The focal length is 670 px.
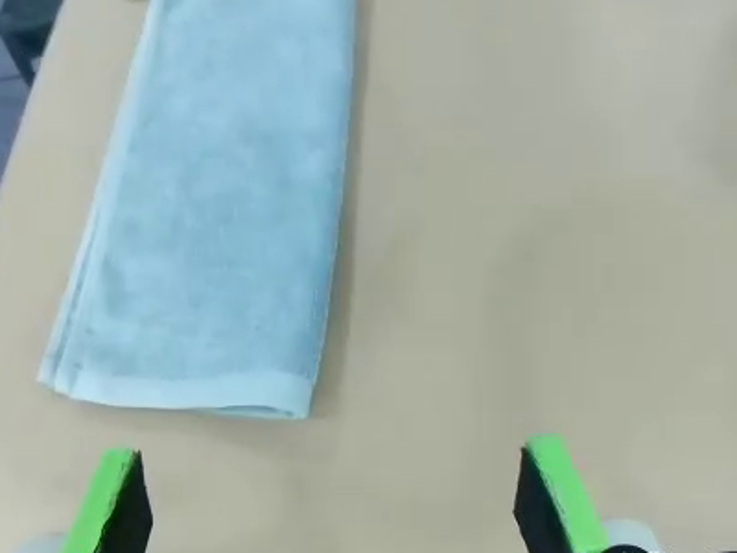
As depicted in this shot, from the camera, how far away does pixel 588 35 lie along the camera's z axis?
1.425 ft

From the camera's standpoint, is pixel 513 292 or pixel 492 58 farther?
pixel 492 58

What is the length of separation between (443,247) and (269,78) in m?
0.173

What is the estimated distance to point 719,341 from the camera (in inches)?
13.58

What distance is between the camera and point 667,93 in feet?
1.348

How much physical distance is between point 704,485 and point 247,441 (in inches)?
9.86

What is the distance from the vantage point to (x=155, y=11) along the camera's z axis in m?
0.485

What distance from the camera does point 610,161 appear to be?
39.6 centimetres

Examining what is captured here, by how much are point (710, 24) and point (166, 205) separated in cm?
41.1

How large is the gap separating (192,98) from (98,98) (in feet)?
0.275

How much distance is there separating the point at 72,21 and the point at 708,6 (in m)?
0.519

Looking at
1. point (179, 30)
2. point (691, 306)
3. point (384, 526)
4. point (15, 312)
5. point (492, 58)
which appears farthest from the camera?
point (179, 30)

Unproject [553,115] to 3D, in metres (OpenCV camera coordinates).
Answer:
(0.120, -0.103, 0.412)

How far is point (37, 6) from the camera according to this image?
1.200 meters

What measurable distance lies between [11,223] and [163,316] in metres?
0.154

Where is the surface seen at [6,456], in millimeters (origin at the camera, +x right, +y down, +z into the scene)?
(-224, 113, 363)

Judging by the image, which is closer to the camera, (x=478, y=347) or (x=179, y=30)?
(x=478, y=347)

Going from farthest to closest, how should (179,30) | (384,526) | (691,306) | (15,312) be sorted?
(179,30)
(15,312)
(691,306)
(384,526)

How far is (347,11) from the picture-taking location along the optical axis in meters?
0.458

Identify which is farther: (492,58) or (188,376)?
(492,58)

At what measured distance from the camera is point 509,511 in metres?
0.324

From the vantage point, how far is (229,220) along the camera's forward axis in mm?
400

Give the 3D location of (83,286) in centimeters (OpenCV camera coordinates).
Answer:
(-18.2, 0.7, 40.3)
